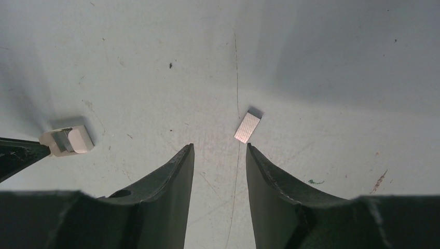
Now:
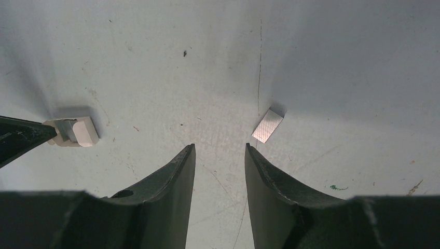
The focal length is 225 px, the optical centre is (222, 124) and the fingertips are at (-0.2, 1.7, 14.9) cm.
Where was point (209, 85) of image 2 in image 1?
[193, 93]
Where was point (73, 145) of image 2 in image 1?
[70, 154]
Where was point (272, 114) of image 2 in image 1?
[251, 116]
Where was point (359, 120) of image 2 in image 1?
[327, 118]
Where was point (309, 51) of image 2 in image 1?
[278, 59]
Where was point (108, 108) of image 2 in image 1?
[102, 117]
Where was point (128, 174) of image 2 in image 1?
[124, 180]
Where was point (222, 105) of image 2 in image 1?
[206, 110]
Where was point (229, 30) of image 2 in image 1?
[207, 43]
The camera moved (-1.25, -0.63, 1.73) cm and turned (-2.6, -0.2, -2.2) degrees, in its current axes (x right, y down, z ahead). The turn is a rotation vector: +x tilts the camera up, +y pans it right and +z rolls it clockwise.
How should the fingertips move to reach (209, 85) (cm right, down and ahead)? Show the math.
Same point in image 1: (193, 93)
Lens distortion: small
Corrected for the turn = (193, 93) rotated by (2.6, 0.2, 2.2) degrees = (195, 81)
Shift in x = 195 - 209 = -14 px
Pixels from centre = 195 - 222 = -27 px
Depth = (focal length * move right - pixels from centre * move ahead) / shift = (225 * (-1.25) - (-27) * 1.73) / (-14) = (-281.25 - (-46.71)) / (-14) = -234.54 / (-14) = 16.8 cm
Right of the camera = (x - centre x) * depth / focal length = (209 - 222) * 16.8 / 225 = -1.0 cm
Down from the camera = (y - centre y) * depth / focal length = (85 - 124) * 16.8 / 225 = -2.9 cm
From the fingertips = (right, down, depth) - fingertips = (-1.0, -2.9, 16.8) - (-0.2, 1.7, 14.9) = (-0.8, -4.6, 1.9) cm
Would the fingertips close on that exact spot? no
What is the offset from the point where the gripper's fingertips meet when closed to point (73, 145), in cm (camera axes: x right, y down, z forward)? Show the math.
Same point in image 1: (70, 154)
Lens distortion: small
Corrected for the turn = (70, 154) rotated by (2.6, 0.2, 2.2) degrees = (71, 138)
Shift in y = 138 - 145 = -7 px, too small to triangulate
Depth by eye: about 25.3 cm
Right of the camera: about -16.9 cm
Down from the camera: about 2.4 cm
From the fingertips = (right, down, depth) - fingertips = (-16.9, 2.4, 25.3) - (-0.2, 1.7, 14.9) = (-16.7, 0.7, 10.4) cm
Would the fingertips close on that exact spot? no
